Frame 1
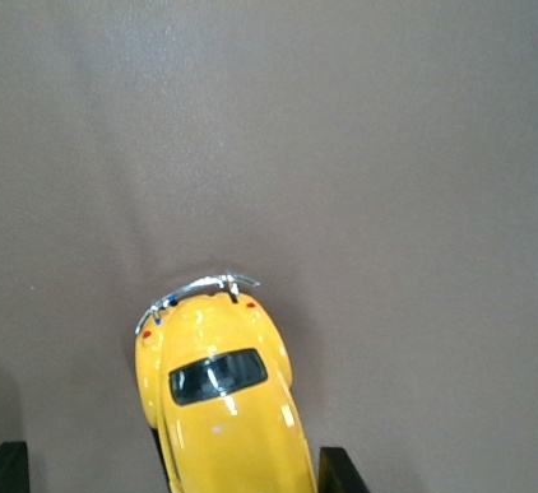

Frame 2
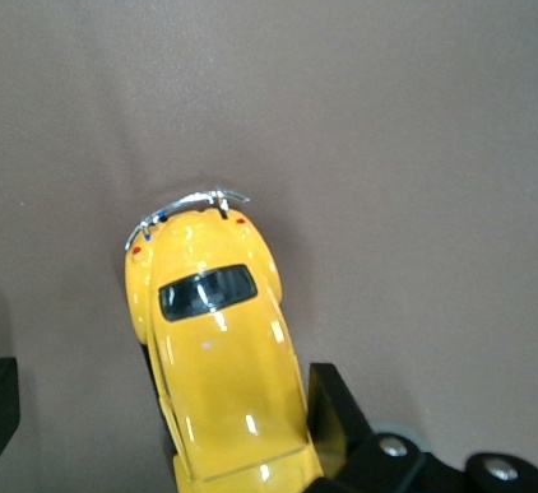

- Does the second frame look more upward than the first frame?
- no
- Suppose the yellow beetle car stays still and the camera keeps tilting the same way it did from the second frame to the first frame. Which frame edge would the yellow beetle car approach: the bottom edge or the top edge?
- the bottom edge
